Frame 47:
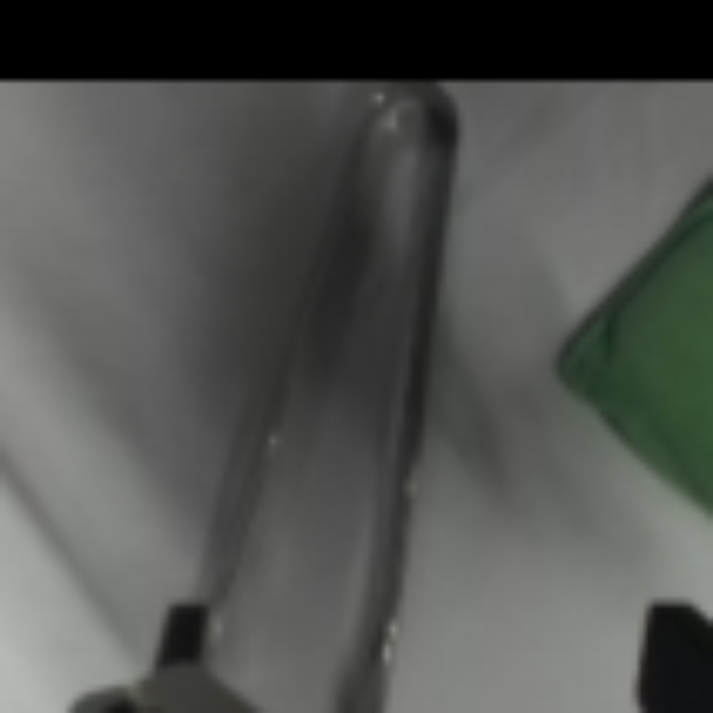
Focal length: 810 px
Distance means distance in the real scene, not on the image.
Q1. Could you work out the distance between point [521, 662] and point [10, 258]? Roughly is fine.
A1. about 19 cm

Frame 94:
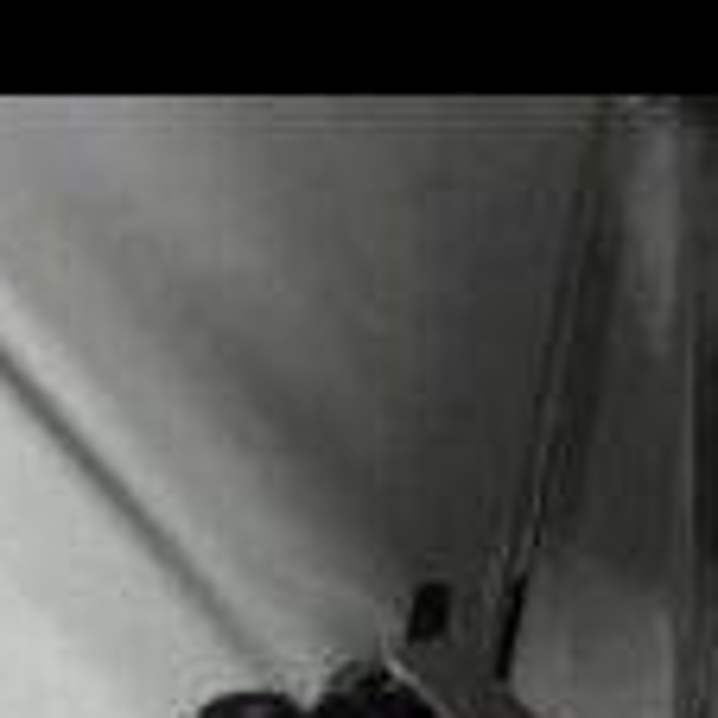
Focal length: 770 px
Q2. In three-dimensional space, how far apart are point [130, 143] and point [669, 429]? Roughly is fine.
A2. about 12 cm

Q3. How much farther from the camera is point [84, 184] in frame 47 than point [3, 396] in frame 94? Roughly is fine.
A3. 5 cm

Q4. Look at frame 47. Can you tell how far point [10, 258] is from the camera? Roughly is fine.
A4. about 22 cm

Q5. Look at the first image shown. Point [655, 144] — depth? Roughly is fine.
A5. about 23 cm

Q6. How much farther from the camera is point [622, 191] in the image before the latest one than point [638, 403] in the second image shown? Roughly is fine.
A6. 8 cm

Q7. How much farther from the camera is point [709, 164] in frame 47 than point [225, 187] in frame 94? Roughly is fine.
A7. 7 cm

